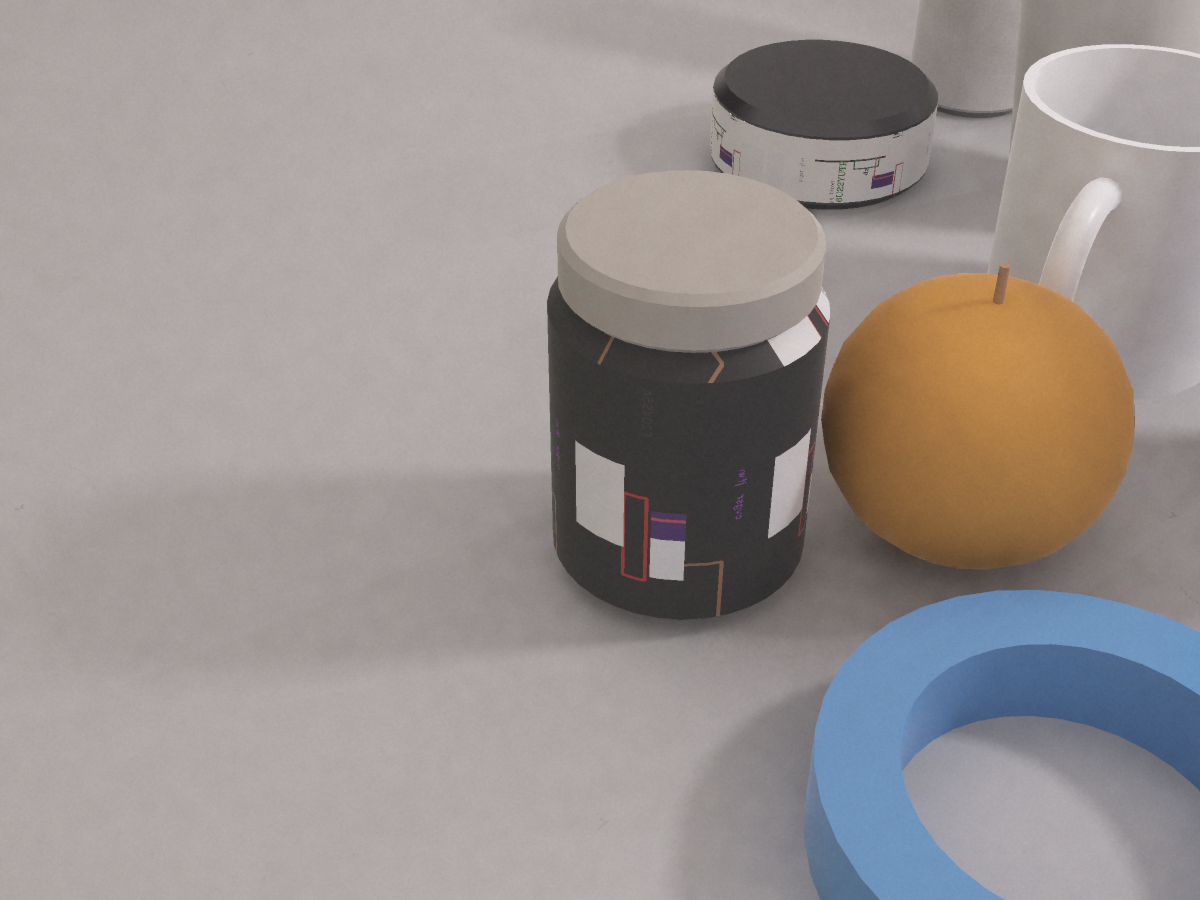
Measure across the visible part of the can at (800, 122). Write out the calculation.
True span ≈ 8.2 cm
Edge pixels: (712, 116), (932, 133)
Span in pixels = √((932 − 712)² + (133 − 116)²) = 221 px
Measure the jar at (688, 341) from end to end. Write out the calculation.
True span ≈ 11.0 cm
Edge pixels: (688, 170), (688, 618)
Span in pixels = 618 − 170 = 448 px
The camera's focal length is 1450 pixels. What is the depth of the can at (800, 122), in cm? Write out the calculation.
Distance from the camera = focal length × true span / span in pixels = 1450 × 8.2 / 221 = 53.8 cm
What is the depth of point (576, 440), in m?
0.343
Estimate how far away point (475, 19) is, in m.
0.691
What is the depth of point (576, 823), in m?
0.319
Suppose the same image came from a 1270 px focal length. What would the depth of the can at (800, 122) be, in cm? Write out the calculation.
Distance from the camera = focal length × true span / span in pixels = 1270 × 8.2 / 221 = 47.1 cm
